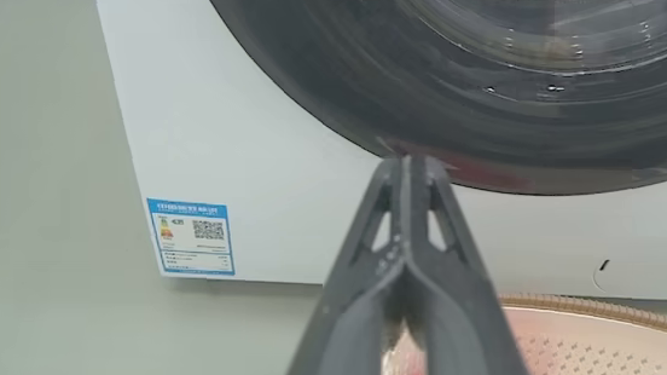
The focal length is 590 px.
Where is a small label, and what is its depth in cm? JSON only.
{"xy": [187, 221], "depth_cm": 54.1}
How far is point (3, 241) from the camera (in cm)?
58.0
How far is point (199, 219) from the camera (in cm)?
53.9
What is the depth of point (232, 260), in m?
0.583
